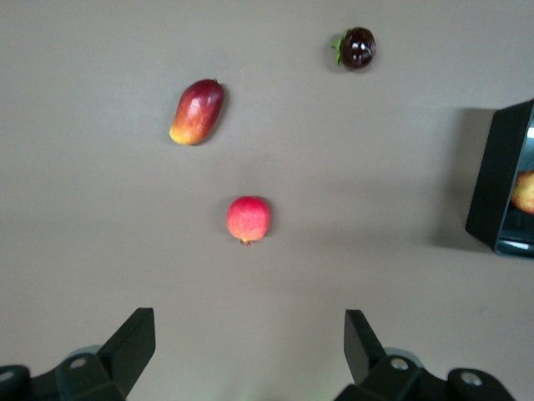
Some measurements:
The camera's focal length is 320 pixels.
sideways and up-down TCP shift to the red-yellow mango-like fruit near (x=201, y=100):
Left by 101 millimetres, then up by 197 millimetres.
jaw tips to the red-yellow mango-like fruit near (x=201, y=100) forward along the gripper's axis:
377 millimetres.
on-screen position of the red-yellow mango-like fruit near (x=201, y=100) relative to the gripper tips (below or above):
Above.
